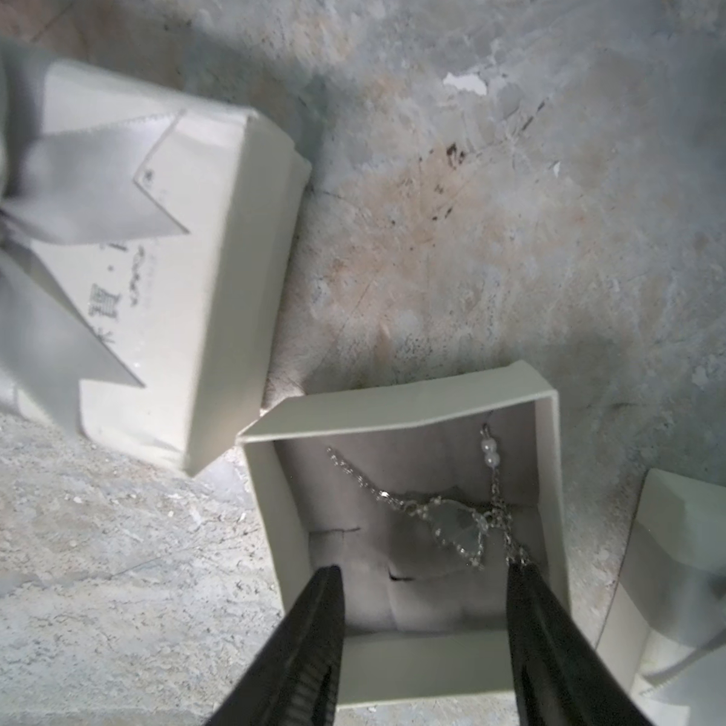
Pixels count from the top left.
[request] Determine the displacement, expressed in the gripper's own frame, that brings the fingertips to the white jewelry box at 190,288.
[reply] Left by 0.047 m / up by 0.063 m / forward by 0.018 m.
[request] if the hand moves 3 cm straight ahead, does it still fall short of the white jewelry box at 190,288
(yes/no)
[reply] No.
